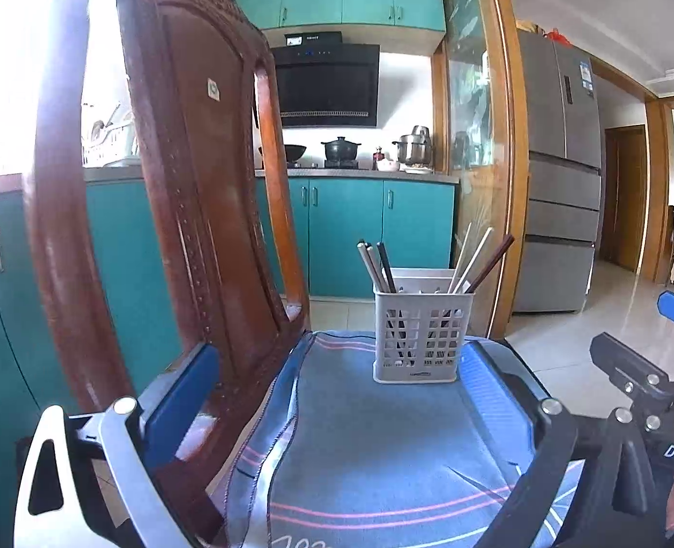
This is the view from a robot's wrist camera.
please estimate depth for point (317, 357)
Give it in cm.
46.5 centimeters.

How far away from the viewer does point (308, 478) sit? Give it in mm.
253 millimeters.

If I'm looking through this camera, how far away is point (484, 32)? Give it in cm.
90.8 centimeters.

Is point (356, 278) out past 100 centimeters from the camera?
Yes.

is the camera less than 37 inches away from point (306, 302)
Yes.

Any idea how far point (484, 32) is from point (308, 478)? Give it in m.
1.642 meters.

